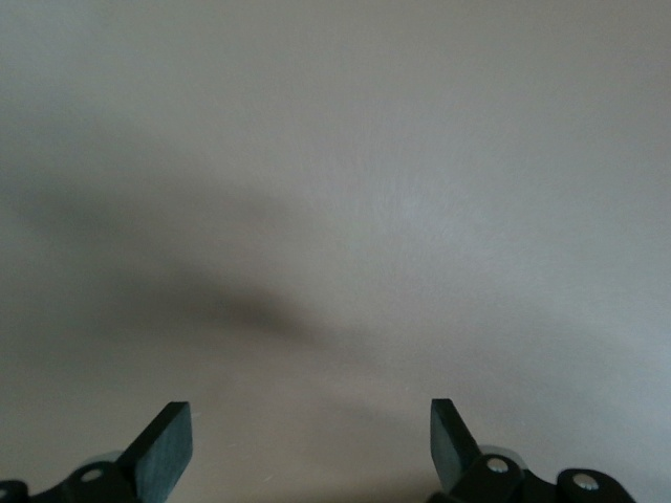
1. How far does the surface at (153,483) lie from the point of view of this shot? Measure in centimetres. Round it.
12 centimetres.
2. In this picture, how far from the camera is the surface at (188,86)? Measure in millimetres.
The surface at (188,86) sits about 219 millimetres away.
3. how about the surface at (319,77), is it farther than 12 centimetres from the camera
Yes
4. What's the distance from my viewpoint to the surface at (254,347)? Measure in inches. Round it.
It's roughly 10 inches from the lens.
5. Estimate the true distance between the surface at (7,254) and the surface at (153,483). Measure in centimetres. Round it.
Best guess: 18 centimetres.
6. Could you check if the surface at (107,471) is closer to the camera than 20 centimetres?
Yes
